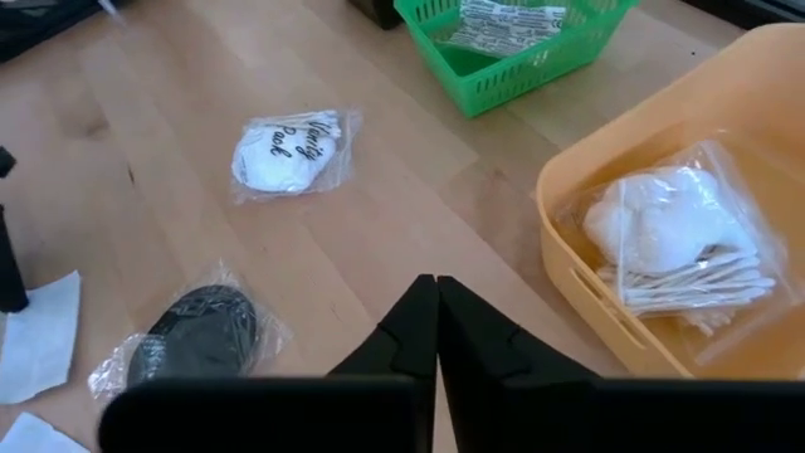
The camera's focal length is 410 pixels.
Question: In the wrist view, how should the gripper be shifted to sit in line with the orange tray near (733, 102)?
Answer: right by 210 millimeters; up by 38 millimeters

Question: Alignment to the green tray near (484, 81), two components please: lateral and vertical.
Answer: right by 50 millimeters; up by 50 millimeters

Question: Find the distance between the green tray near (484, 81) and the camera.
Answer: about 296 millimeters

